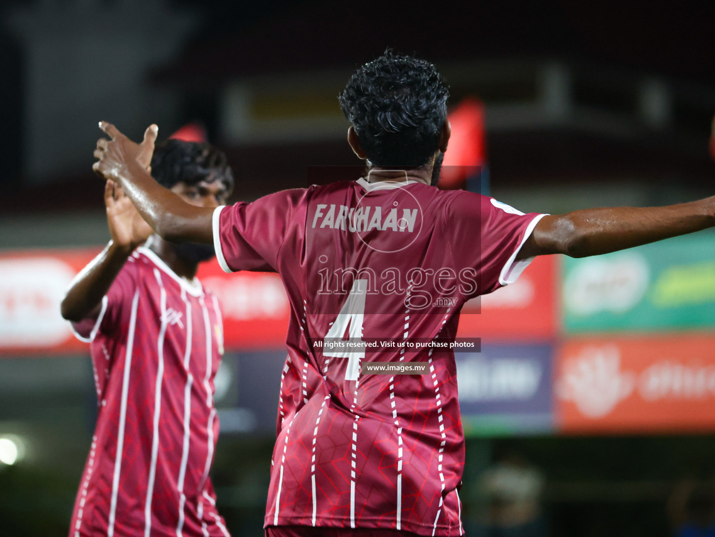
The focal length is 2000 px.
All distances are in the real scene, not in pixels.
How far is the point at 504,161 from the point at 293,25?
11.7 m

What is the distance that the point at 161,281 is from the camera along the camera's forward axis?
6137 millimetres

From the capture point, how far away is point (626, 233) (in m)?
3.97

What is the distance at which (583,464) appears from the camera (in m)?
27.8

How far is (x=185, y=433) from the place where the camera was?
234 inches

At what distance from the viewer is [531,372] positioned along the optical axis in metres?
17.2

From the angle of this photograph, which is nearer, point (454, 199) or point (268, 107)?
point (454, 199)

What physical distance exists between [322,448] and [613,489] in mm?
22029

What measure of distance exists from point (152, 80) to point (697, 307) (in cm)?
2366

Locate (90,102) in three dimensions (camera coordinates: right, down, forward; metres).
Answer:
(-5.36, -3.33, 40.36)

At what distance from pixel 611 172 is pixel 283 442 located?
2267cm

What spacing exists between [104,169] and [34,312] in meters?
13.6

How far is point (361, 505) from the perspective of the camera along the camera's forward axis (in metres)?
4.04

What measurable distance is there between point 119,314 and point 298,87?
3004cm

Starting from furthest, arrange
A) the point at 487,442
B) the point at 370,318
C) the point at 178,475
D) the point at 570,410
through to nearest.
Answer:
1. the point at 487,442
2. the point at 570,410
3. the point at 178,475
4. the point at 370,318

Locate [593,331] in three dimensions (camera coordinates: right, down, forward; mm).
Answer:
(2035, 541, 17184)

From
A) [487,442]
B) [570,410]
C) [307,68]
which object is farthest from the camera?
[307,68]

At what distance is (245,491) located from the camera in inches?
857

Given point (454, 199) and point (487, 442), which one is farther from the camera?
point (487, 442)

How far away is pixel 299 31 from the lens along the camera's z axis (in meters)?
39.6

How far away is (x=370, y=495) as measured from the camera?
4.04m

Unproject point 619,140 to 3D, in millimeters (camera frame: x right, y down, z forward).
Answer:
(4256, -2072, 32399)
